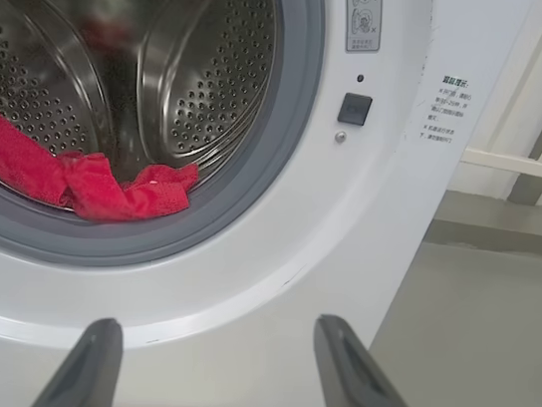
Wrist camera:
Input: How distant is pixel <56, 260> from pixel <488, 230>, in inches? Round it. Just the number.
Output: 48
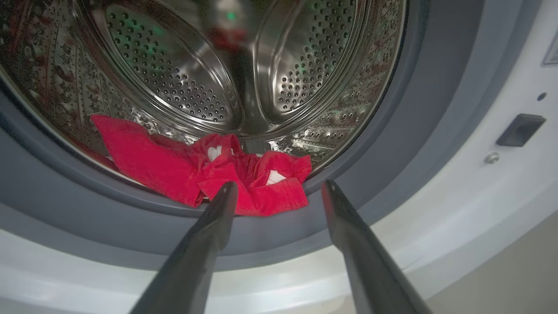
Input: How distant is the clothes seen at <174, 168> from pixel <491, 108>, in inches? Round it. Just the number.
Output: 10
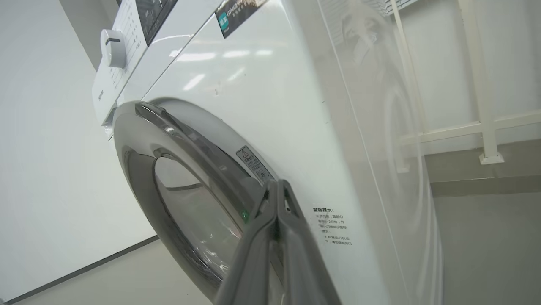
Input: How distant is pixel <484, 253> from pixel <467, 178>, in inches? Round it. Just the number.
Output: 11
